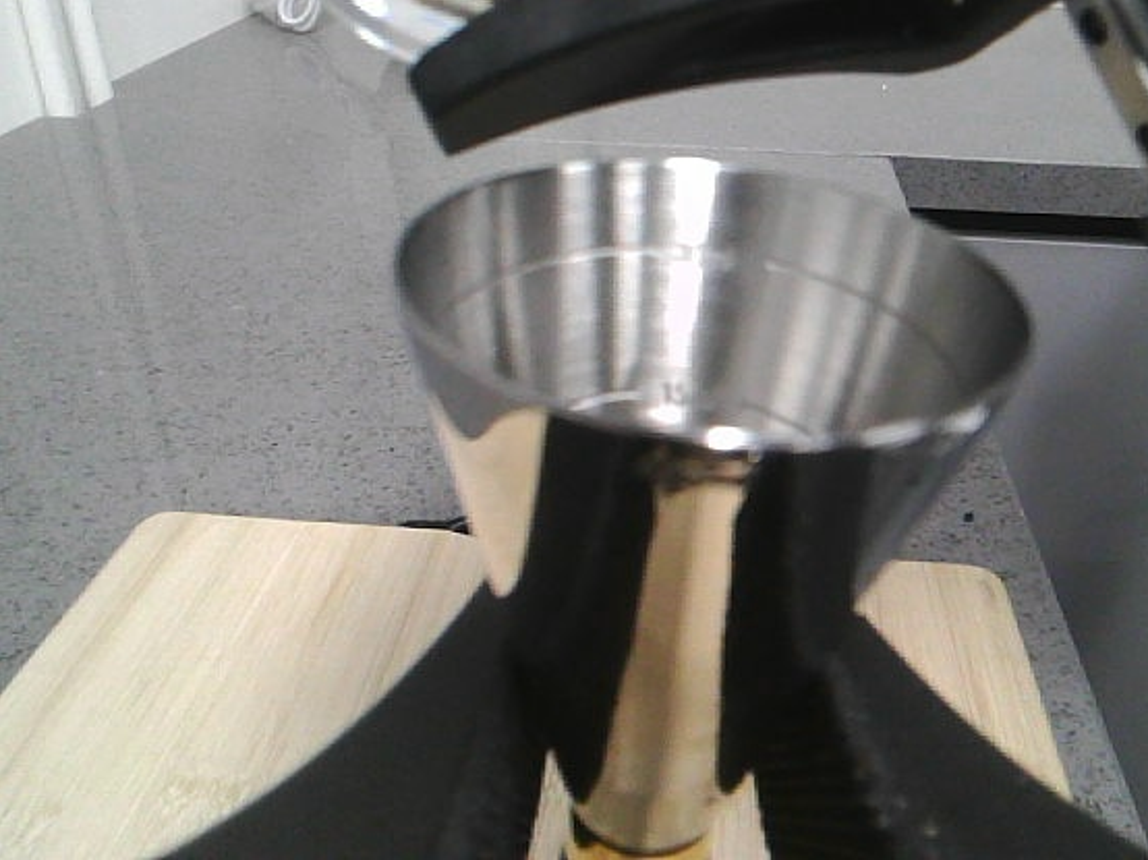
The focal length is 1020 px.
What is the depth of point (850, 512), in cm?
6.0
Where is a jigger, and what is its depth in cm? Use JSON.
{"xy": [711, 374], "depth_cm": 10.0}
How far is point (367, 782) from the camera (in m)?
0.061
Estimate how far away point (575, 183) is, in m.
0.090
